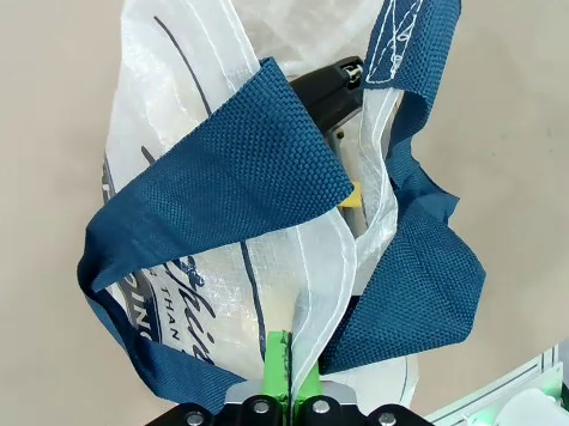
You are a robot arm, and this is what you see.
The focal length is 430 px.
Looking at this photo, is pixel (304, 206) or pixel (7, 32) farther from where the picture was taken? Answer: Pixel (7, 32).
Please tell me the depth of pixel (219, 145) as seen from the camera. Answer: 105 millimetres.
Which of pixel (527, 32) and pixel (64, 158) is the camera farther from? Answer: Pixel (527, 32).
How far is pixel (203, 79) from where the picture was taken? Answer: 120 millimetres.
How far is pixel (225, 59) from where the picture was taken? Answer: 112 millimetres.
